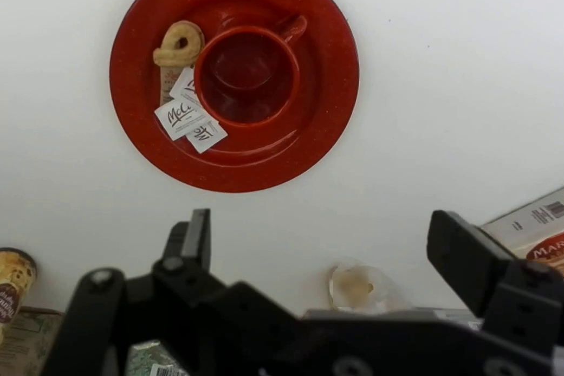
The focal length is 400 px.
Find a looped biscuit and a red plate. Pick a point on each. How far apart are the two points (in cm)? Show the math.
Looped biscuit: pixel (174, 56), depth ≈ 40.1 cm
Red plate: pixel (335, 94), depth ≈ 42.3 cm
Gap in the image plane ≈ 17.0 cm
Depth gap = 42.3 − 40.1 = 2.2 cm
Straight-line distance = √(gap in the image plane² + depth gap²) = √(17.0² + 2.2²) = 17.1 cm
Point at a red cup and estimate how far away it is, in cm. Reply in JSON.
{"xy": [248, 75], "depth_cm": 42.2}
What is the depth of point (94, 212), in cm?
54.5
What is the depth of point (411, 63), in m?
0.420
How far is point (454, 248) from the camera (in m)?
0.140
